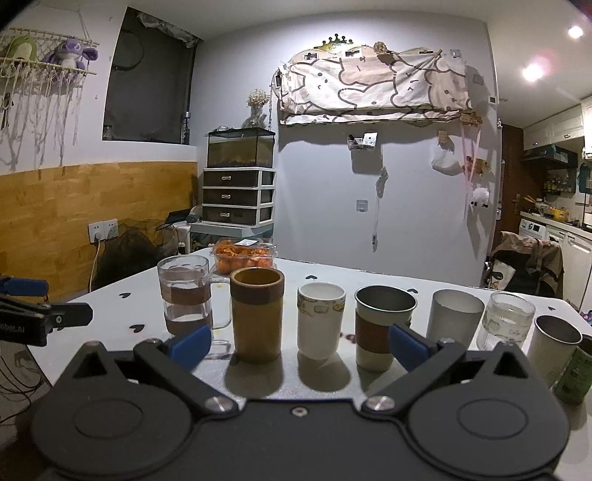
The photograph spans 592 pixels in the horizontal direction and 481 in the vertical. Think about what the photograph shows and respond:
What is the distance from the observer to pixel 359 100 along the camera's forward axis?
1139 millimetres

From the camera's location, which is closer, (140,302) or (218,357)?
(218,357)

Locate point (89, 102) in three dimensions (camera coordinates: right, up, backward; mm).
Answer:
(-946, 684, -802)

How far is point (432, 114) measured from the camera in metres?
1.040

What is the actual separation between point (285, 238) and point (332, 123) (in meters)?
0.652

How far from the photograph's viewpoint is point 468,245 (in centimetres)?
115.8

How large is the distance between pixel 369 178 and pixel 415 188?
8.85 inches

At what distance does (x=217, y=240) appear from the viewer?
1282 millimetres

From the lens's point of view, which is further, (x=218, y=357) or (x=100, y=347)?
(x=218, y=357)

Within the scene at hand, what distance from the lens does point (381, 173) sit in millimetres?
1239

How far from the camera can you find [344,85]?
1153 mm

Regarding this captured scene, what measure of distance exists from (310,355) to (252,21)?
70.74 inches

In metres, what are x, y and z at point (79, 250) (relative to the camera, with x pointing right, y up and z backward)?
(-0.972, 0.027, -0.914)

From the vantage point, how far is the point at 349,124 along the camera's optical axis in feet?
3.999

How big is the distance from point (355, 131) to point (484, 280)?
981mm

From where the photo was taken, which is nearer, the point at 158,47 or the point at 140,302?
the point at 140,302

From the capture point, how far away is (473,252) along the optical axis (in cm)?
115.7

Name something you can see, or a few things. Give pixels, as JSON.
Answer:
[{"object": "green can", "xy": [575, 370]}, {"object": "ribbed clear glass", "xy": [508, 320]}, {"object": "metal-lined white cup", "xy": [553, 349]}]
